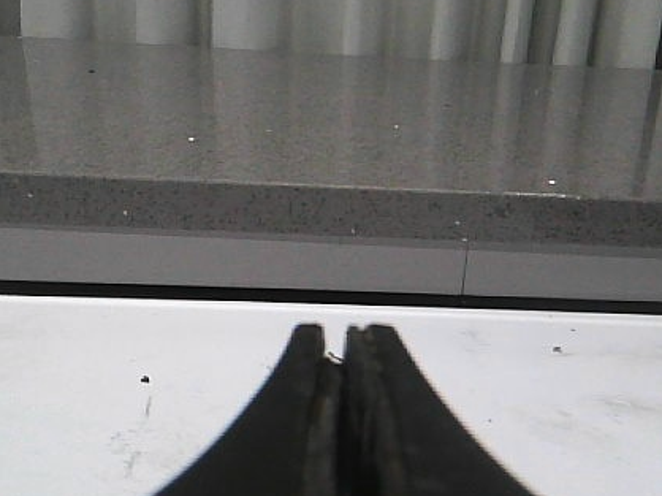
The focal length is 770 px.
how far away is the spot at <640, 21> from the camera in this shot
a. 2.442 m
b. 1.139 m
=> b
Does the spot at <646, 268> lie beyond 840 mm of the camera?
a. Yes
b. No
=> b
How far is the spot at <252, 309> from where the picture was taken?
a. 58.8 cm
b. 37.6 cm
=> a
